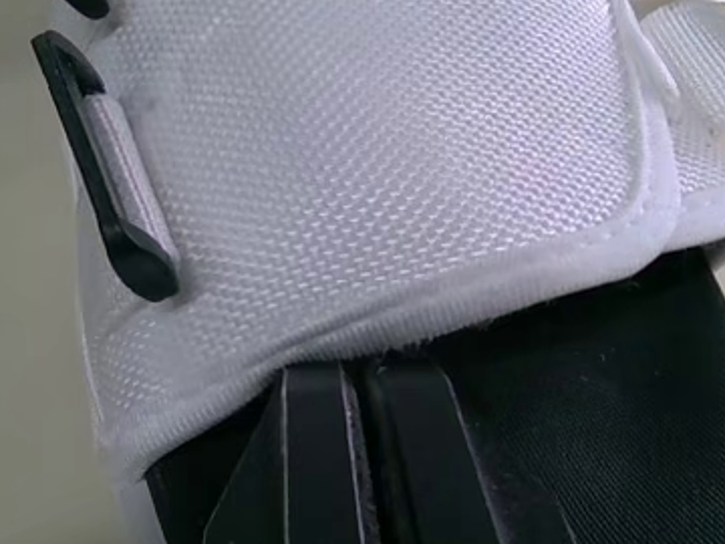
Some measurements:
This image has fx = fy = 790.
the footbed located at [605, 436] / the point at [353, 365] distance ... 1.4 inches
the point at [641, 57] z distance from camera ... 4.5 inches
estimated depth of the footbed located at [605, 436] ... 3.9 inches
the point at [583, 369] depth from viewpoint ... 4.1 inches
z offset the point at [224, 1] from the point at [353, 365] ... 0.8 inches
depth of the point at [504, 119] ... 4.0 inches
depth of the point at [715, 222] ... 4.2 inches
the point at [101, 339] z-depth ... 3.7 inches
